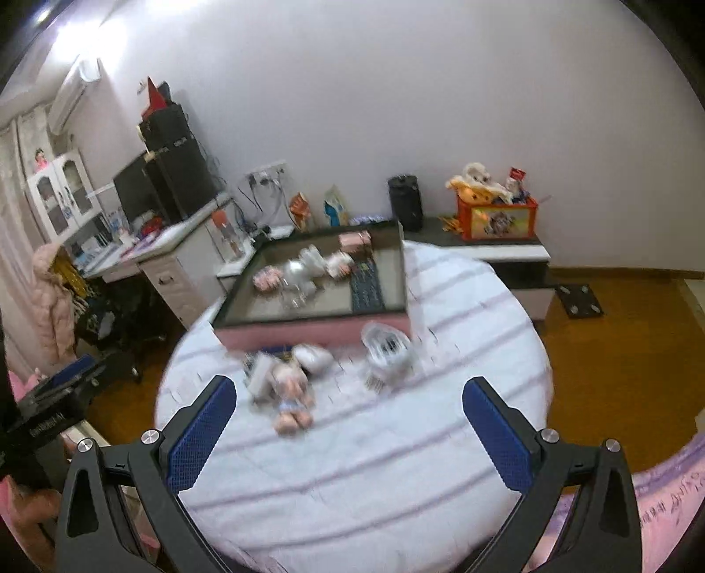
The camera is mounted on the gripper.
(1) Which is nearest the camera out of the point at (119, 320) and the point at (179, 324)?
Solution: I'd say the point at (119, 320).
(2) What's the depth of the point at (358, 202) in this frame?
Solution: That's 1.25 m.
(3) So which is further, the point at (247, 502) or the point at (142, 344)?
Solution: The point at (142, 344) is the farther one.
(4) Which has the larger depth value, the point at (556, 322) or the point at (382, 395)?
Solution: The point at (556, 322), by depth.
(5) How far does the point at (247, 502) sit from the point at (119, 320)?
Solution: ~1.67 m
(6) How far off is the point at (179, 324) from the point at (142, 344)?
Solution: The distance is about 0.42 m.
